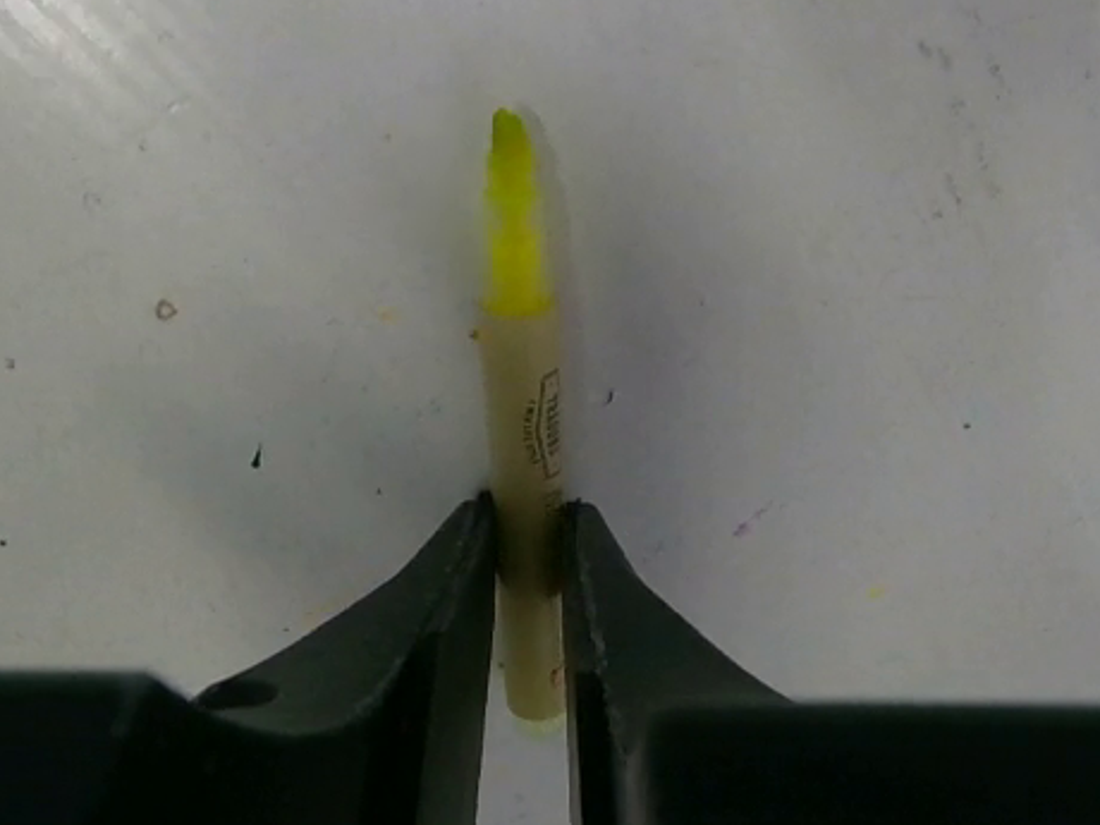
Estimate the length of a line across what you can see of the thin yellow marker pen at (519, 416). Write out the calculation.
Physical size ≈ 1.0 cm
Endpoints: (488, 417), (558, 415)
Size in the image = √((558 − 488)² + (417 − 415)²) = 70 px
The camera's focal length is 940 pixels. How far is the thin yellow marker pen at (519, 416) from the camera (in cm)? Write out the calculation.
Depth = focal length × physical size / size in the image = 940 × 1.0 / 70 = 13.4 cm
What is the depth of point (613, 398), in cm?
14.3
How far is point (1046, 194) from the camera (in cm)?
13.7
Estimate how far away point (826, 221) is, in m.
0.134
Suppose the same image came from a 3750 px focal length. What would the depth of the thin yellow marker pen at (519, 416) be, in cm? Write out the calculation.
Depth = focal length × physical size / size in the image = 3750 × 1.0 / 70 = 53.6 cm
